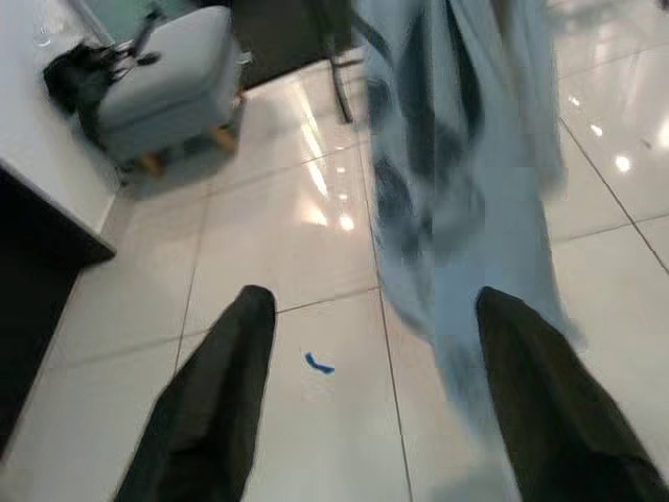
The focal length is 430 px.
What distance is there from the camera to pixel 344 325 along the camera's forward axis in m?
0.941

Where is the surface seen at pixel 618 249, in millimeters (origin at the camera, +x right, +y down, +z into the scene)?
(543, -5, 841)

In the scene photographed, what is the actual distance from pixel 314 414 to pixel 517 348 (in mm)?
824

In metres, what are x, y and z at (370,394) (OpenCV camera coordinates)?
(0.057, 0.278, 0.834)

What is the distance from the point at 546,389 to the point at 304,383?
33.90 inches

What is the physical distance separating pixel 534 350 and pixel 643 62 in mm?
1390

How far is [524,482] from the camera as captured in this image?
0.079 m

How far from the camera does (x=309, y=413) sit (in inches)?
33.33

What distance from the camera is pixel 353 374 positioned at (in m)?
0.867

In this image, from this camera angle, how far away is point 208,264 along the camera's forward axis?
1.212 metres

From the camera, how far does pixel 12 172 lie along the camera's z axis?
115.0cm

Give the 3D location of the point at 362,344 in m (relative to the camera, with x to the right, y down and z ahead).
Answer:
(0.044, 0.194, 0.901)

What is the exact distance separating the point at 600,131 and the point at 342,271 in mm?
702

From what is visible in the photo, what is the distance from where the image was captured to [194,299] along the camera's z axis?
3.750 ft

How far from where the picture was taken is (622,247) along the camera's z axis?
84.0 cm

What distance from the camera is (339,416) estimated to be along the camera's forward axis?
0.826 m
